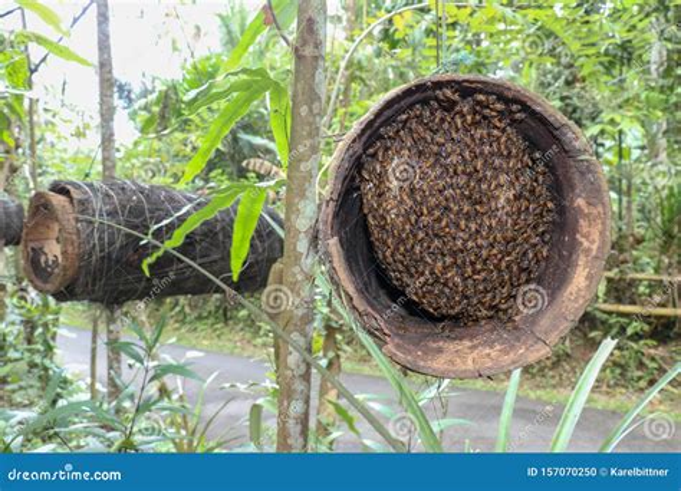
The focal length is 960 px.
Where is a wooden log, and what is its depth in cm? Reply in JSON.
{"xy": [552, 282], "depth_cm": 95.2}
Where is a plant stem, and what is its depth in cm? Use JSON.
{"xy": [276, 330], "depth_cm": 96.8}
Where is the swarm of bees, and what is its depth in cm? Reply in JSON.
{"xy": [457, 206], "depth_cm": 96.8}
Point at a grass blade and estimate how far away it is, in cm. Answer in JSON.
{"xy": [402, 392], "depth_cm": 102.5}
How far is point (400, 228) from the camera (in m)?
0.971
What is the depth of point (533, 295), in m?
0.968
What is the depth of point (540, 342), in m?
0.901
